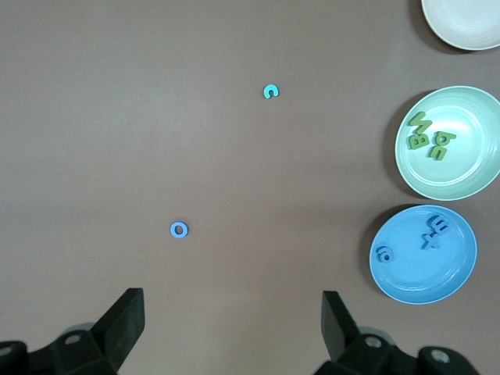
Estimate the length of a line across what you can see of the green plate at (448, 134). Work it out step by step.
Physical size: about 19.5 cm
Opposite edges: (447, 87), (447, 200)
Apparent size = 200 - 87 = 113 px
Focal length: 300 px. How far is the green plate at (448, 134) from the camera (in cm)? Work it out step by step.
Distance from the camera = focal length * physical size / apparent size = 300 * 19.5 / 113 = 51.8 cm
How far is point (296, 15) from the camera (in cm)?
51.4
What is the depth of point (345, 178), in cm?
56.3
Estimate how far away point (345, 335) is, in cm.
11.3
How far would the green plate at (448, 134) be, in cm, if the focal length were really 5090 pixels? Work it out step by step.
Distance from the camera = focal length * physical size / apparent size = 5090 * 19.5 / 113 = 878.4 cm
